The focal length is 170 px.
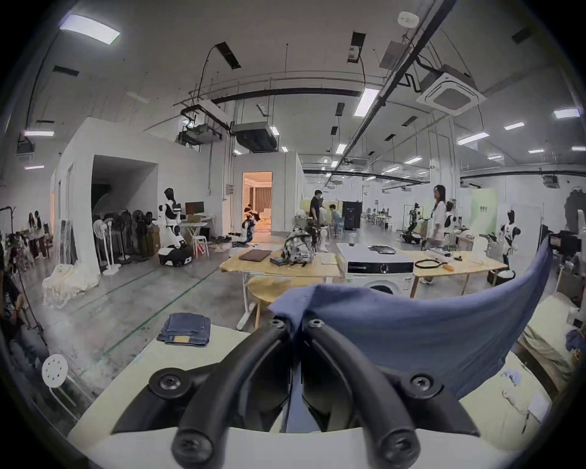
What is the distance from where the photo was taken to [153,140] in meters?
2.981

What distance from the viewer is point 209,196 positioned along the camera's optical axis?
535.7 cm

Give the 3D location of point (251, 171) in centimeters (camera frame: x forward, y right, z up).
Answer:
(589.1, -151.6, 229.9)

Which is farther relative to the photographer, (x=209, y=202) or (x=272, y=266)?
(x=209, y=202)

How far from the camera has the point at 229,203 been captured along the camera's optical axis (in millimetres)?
5854

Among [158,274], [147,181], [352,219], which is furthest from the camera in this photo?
[352,219]

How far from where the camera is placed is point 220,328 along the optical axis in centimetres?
81.0

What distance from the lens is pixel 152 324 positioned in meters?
1.326

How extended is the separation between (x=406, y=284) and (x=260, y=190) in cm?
593.0

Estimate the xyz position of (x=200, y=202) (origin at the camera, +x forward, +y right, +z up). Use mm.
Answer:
(4805, -2848, 991)

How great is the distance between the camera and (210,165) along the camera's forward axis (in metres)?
5.201

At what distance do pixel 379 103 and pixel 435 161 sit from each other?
3753 mm

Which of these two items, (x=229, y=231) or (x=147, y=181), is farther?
(x=229, y=231)

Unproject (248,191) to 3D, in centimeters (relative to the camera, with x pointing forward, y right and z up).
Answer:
(637.3, -171.1, 165.3)

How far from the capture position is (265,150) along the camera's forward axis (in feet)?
18.449

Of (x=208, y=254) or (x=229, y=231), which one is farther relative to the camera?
(x=229, y=231)

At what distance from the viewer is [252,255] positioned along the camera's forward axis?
5.174 ft

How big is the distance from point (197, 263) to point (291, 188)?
13.032ft

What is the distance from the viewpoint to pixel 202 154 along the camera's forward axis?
5.080 metres

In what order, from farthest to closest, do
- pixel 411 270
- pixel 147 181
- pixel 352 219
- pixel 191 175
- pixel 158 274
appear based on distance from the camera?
pixel 352 219
pixel 191 175
pixel 147 181
pixel 158 274
pixel 411 270

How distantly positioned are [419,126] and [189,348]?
29.337ft

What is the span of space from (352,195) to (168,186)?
6868 mm

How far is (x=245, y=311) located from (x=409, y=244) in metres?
5.808
